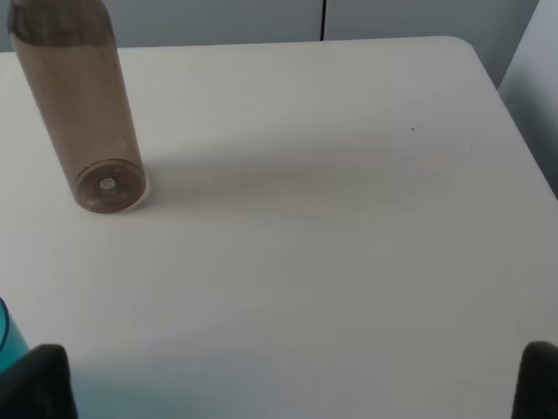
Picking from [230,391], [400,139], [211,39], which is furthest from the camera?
[211,39]

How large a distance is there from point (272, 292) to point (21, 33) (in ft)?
0.80

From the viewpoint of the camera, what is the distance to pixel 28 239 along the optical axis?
1.509 ft

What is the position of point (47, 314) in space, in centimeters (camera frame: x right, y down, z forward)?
(-16.6, 7.6, 41.7)

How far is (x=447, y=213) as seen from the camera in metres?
0.50

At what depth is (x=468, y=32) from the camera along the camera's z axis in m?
0.79

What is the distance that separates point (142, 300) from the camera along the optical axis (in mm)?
428

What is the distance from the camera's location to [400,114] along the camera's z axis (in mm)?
585

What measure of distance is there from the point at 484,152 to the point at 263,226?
9.07 inches

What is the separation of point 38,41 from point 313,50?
0.37 m

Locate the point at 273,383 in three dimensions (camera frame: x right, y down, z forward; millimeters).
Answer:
(-4, 117, 389)

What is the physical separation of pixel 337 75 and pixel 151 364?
0.37 meters

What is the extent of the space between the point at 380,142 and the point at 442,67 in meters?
0.15

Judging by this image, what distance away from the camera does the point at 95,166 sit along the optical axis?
1.433ft

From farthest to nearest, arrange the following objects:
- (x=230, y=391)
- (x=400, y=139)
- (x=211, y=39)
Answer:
(x=211, y=39)
(x=400, y=139)
(x=230, y=391)

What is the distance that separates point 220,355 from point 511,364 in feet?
0.66

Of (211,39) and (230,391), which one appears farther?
(211,39)

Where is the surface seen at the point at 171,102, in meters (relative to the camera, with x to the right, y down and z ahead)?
(-0.109, -0.108, 0.585)

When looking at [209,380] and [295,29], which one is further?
[295,29]

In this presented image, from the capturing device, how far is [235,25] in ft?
2.48

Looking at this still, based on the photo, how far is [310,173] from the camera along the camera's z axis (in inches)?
20.65

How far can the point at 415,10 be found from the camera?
75.7 centimetres
